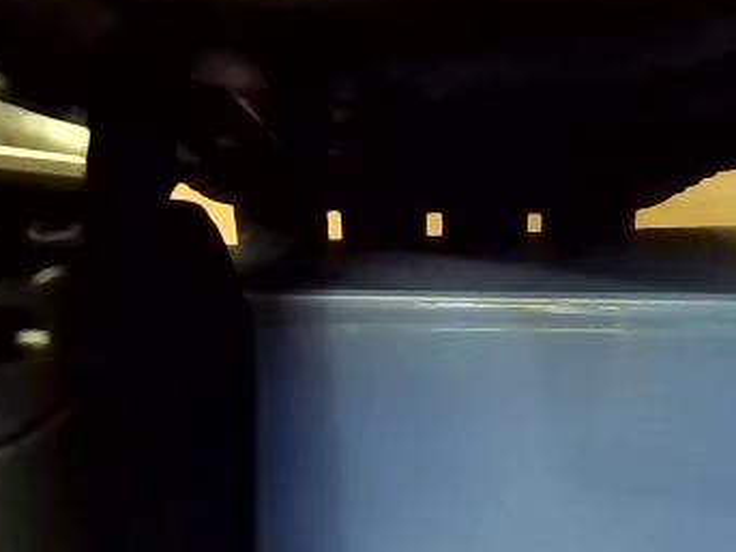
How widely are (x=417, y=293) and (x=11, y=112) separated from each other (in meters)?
0.039

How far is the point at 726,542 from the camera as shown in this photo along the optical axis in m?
0.058

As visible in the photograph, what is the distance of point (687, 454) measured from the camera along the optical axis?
6.0 centimetres

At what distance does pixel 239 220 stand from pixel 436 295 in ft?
0.118

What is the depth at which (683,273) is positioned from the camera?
64 mm

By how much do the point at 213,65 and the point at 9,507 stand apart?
36 mm

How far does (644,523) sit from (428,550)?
0.022 meters

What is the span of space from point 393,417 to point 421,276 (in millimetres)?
16

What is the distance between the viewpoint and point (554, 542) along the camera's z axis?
0.199 ft

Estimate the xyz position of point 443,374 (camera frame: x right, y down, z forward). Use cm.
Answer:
(0.8, 1.0, 6.4)

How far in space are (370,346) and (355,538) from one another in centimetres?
2.0

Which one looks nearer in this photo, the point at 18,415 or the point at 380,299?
the point at 18,415

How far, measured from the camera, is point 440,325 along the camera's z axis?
6.4cm

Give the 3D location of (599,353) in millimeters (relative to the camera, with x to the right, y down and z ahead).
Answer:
(22, 7, 61)

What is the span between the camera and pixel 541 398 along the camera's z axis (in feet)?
0.203

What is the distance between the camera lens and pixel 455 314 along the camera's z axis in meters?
0.064

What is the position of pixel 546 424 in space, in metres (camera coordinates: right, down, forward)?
(0.018, 0.015, 0.062)

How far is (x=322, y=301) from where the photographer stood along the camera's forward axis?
0.222 ft

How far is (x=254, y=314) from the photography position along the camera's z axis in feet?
0.227
